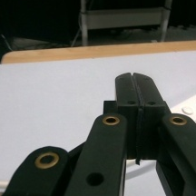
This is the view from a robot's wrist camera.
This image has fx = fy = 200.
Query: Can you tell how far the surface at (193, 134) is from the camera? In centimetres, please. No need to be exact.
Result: I'd say 7 centimetres.
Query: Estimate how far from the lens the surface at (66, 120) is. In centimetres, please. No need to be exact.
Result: The depth is 30 centimetres.
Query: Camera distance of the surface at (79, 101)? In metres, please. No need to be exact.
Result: I'd estimate 0.33 metres.
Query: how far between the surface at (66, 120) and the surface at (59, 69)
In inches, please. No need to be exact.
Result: About 6 inches.
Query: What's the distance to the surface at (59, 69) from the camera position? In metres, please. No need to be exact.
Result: About 0.41 metres.
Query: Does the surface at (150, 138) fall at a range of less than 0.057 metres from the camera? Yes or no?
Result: no
